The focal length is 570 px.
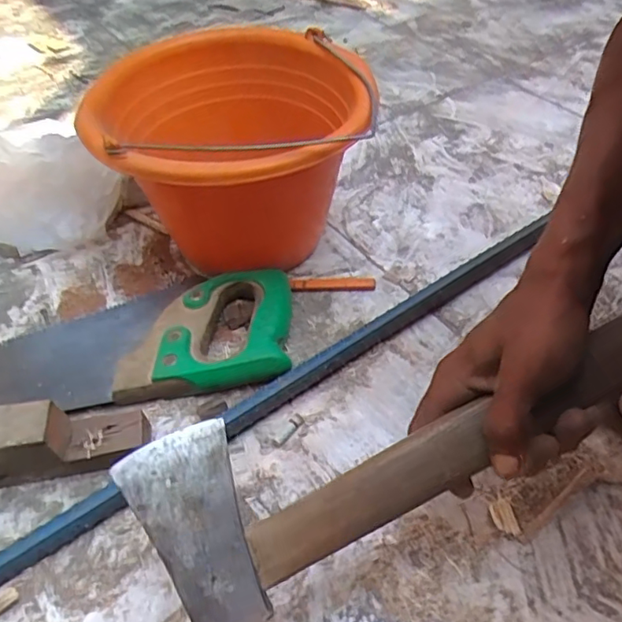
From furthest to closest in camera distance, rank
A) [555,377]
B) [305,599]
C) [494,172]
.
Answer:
[494,172], [305,599], [555,377]

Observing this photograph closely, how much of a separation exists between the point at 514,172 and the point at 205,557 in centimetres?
54.5

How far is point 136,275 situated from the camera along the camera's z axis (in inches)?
22.15

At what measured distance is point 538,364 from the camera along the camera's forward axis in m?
0.306

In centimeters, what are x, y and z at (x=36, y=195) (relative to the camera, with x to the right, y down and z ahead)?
(-26.5, -11.2, 54.8)

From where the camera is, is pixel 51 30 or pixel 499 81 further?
pixel 51 30

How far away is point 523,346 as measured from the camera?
0.312 meters

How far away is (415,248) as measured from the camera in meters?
0.579

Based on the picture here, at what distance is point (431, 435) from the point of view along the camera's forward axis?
1.066 feet

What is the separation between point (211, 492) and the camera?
310 mm

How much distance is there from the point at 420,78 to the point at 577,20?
0.324 metres

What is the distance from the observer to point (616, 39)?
1.211 feet

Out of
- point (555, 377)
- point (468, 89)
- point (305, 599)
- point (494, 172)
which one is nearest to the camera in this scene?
point (555, 377)

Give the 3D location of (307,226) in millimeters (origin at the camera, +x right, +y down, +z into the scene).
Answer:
(-3, -82, 547)

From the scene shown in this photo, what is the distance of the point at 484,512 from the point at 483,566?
1.42 inches

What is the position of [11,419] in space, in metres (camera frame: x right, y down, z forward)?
(-0.201, 0.073, 0.381)

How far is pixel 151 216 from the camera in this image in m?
0.624

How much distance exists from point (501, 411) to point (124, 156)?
31.3 cm

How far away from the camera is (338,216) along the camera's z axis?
616 millimetres

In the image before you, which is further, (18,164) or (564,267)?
(18,164)

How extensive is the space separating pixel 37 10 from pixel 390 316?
105.9cm

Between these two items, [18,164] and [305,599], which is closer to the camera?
[305,599]

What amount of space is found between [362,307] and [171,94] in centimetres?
27.7
